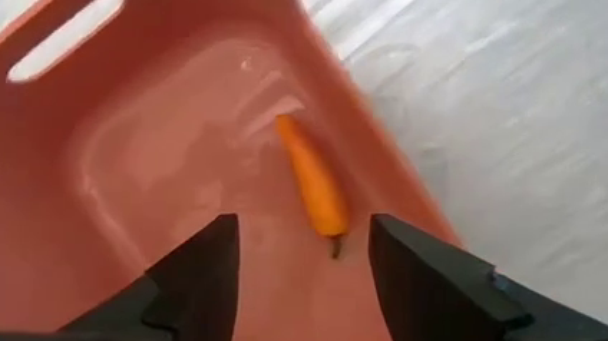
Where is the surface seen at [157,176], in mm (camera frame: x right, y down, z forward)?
(-68, 3, 210)

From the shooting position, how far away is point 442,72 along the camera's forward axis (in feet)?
0.666

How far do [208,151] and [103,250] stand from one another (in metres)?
0.067

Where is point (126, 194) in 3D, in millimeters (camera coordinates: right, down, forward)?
(-83, 11, 211)

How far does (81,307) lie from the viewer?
0.584ft

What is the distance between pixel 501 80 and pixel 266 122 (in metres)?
0.101

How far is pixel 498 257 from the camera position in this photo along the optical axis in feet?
0.687

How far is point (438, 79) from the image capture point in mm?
203

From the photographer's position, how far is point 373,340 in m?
0.212

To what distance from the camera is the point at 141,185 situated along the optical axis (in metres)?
0.210

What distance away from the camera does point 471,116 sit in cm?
20.4

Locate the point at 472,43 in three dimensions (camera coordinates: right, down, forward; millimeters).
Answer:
(70, -54, 201)

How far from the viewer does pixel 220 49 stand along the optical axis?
20.2cm

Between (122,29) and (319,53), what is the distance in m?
0.072

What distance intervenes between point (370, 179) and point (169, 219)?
93mm

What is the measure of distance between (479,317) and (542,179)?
161mm

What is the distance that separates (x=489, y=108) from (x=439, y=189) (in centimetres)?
4.0

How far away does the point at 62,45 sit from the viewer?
16.2 cm
